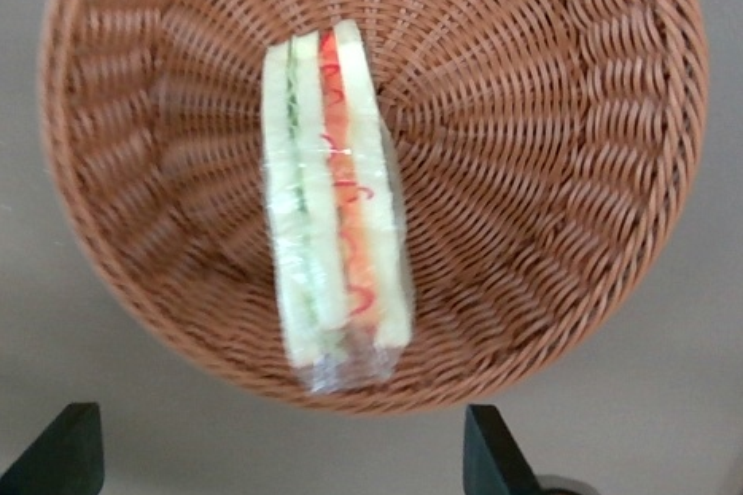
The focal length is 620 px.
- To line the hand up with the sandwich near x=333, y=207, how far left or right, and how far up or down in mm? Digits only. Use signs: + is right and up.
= (+12, +41)
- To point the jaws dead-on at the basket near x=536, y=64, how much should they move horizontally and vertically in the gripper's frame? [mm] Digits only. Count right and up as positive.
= (+111, +101)
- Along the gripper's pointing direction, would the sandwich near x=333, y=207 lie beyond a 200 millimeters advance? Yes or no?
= No
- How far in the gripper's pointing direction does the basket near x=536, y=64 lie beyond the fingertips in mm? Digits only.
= 152
